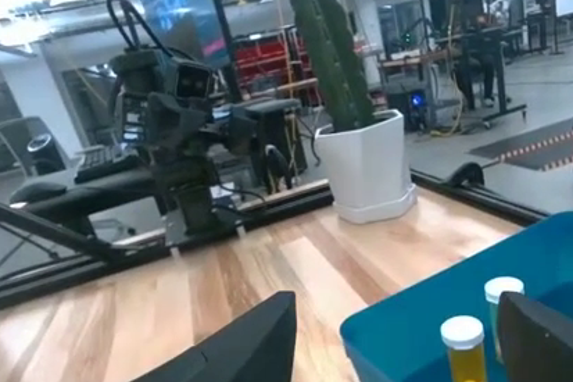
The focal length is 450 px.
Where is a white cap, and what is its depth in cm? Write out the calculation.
Location: (461, 328)
Edge pixels: (441, 332), (483, 332)
Apparent size = 483 - 441 = 42 px
Actual size: about 2.5 cm
Depth = focal length * actual size / apparent size = 450 * 2.5 / 42 = 26.8 cm
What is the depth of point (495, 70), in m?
3.825
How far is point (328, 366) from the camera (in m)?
0.364
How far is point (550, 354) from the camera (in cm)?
8.1
